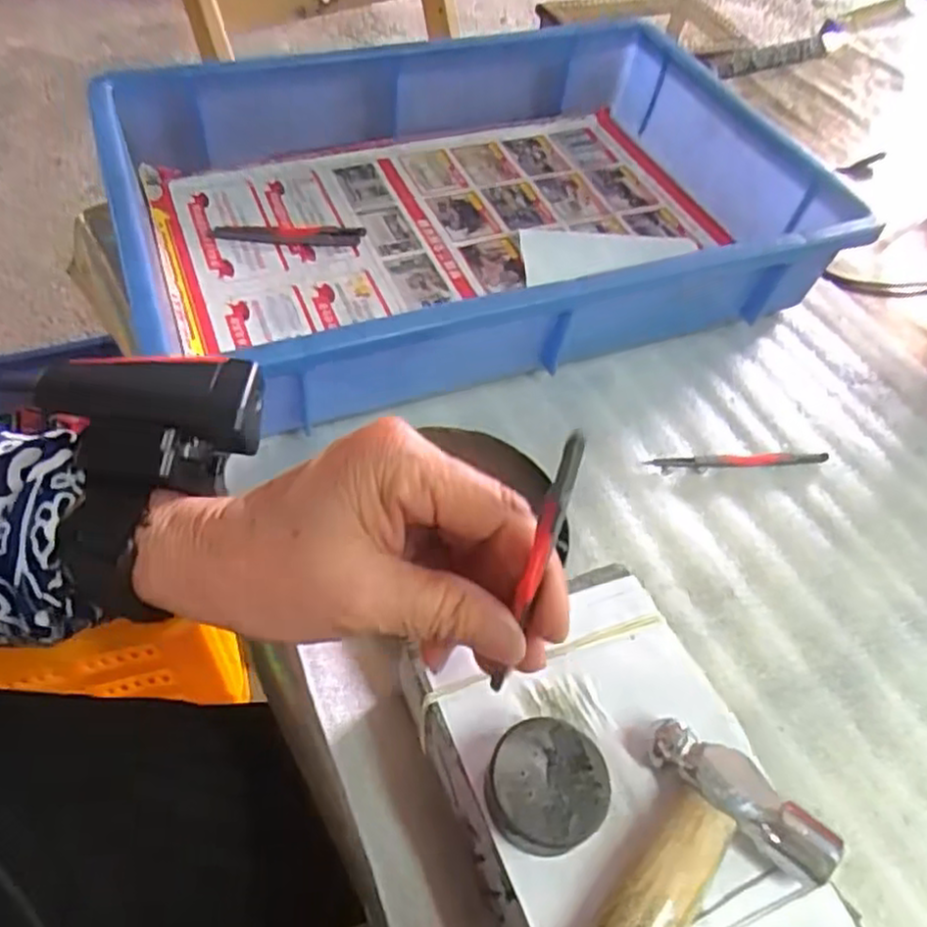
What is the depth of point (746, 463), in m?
0.397
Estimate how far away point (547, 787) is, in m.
0.224
